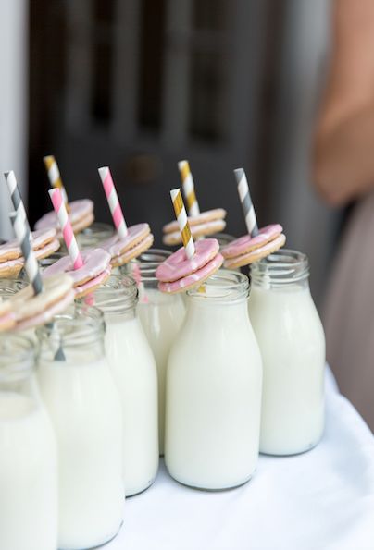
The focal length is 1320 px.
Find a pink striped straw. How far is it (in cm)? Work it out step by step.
Pixel: (66, 227)
Edges: (53, 189), (79, 267)
Apparent size = √((79 − 53)² + (267 − 189)²) = 82 px
True size ≈ 5.2 cm
Depth = focal length × true size ÷ apparent size = 1320 × 5.2 ÷ 82 = 83.7 cm
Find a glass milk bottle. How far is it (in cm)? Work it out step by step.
Pixel: (215, 388)
Edges: (207, 488), (222, 270)
Apparent size = √((222 − 207)² + (488 − 270)²) = 219 px
True size ≈ 13.9 cm
Depth = focal length × true size ÷ apparent size = 1320 × 13.9 ÷ 219 = 83.8 cm
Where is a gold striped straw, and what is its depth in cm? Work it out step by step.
Pixel: (182, 222)
Edges: (174, 189), (192, 257)
Apparent size = √((192 − 174)² + (257 − 189)²) = 70 px
True size ≈ 4.5 cm
Depth = focal length × true size ÷ apparent size = 1320 × 4.5 ÷ 70 = 84.9 cm
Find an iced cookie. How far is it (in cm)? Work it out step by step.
Pixel: (85, 272)
Edges: (43, 275), (110, 267)
Apparent size = √((110 − 43)² + (275 − 267)²) = 67 px
True size ≈ 4.2 cm
Depth = focal length × true size ÷ apparent size = 1320 × 4.2 ÷ 67 = 82.7 cm
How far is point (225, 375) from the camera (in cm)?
83.5
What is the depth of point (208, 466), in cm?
85.1
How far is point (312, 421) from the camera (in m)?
0.918
